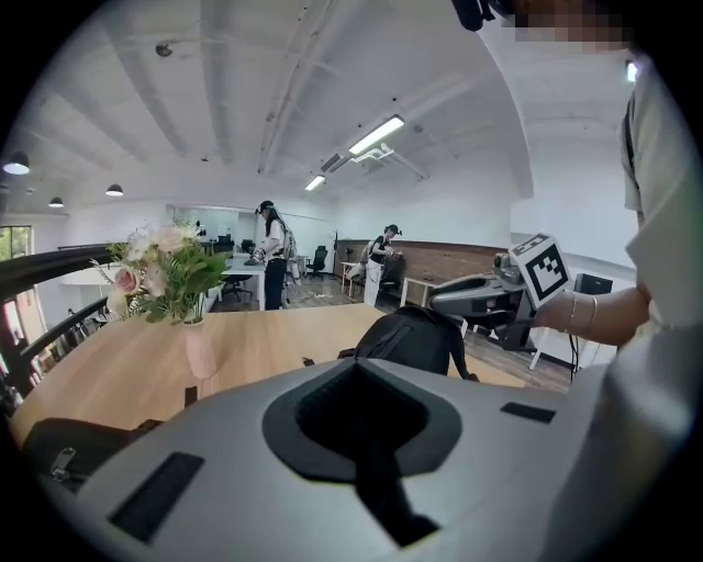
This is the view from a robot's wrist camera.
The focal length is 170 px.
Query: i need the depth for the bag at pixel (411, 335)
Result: 19 cm, roughly.
